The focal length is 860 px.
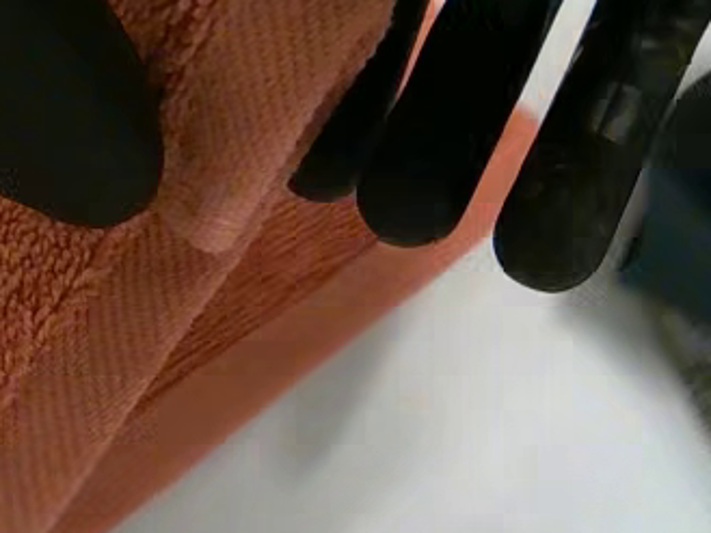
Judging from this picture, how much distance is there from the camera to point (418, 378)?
0.213 metres

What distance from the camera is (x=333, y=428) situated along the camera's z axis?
0.193 m

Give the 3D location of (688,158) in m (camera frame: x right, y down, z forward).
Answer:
(0.086, -0.028, 0.227)

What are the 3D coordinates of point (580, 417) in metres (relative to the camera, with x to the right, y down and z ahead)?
(0.062, 0.042, 0.242)

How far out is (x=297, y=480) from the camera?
183 millimetres

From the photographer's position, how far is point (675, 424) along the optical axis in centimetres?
26.3

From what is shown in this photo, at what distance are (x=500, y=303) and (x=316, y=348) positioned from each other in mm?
64

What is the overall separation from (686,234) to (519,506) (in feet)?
0.262

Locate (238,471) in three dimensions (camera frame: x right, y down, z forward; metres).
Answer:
(-0.024, 0.042, 0.174)

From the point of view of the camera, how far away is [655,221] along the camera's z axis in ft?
0.719

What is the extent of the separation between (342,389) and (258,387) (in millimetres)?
24

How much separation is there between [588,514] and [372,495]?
7.0 centimetres

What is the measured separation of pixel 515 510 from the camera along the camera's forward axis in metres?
0.216

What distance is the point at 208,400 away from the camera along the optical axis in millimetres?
175

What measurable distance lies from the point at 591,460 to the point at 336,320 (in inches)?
3.46

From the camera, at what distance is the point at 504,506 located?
21.4 centimetres

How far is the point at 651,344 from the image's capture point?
10.60 inches
